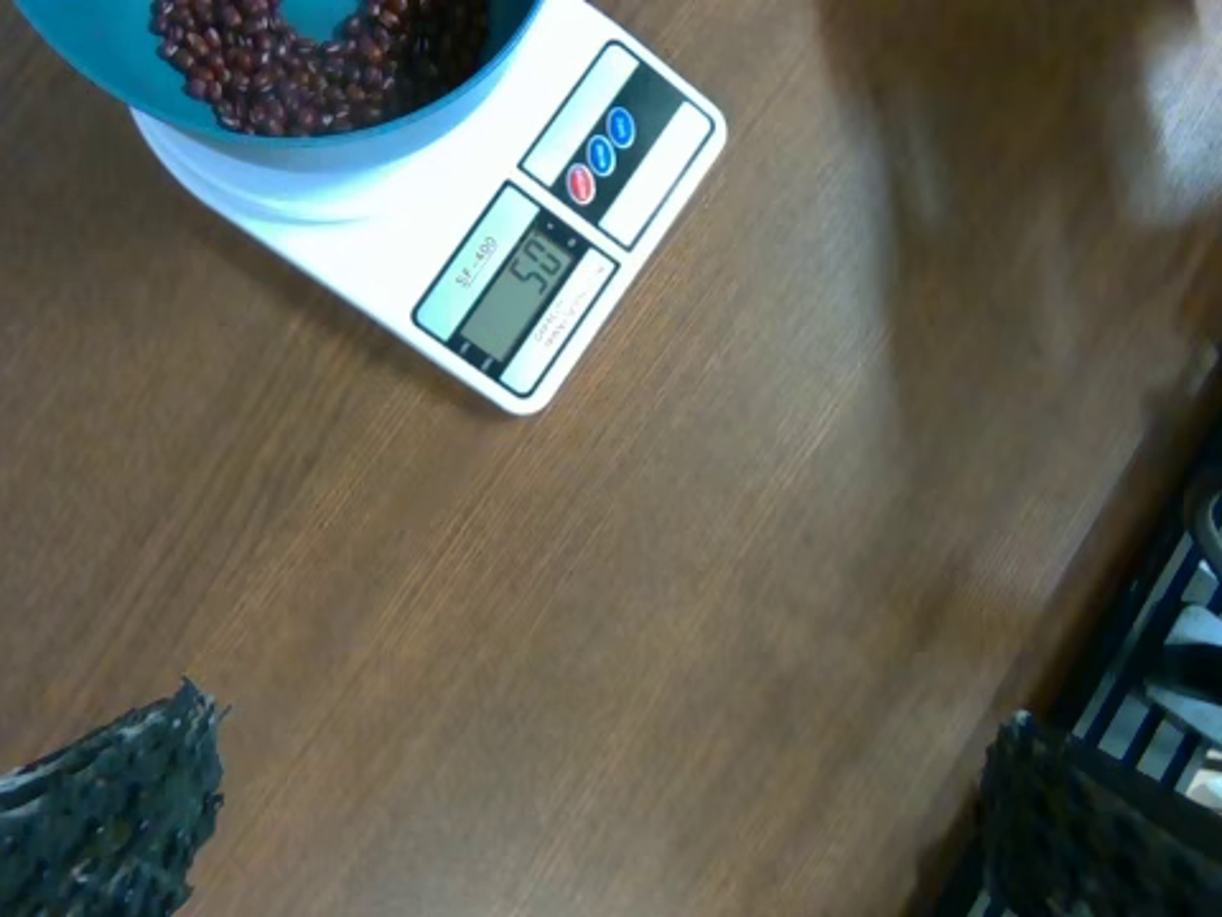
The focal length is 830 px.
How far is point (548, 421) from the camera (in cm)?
34.2
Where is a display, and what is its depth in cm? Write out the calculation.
Pixel: (525, 284)
Edges: (481, 347), (554, 242)
Apparent size = sqrt((554 - 481)^2 + (347 - 242)^2) = 128 px
Physical size: about 5.1 cm
Distance = focal length * physical size / apparent size = 830 * 5.1 / 128 = 33.1 cm
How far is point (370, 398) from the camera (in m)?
0.333
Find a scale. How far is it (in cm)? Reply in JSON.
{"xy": [487, 233], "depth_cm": 32.0}
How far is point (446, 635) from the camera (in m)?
0.332
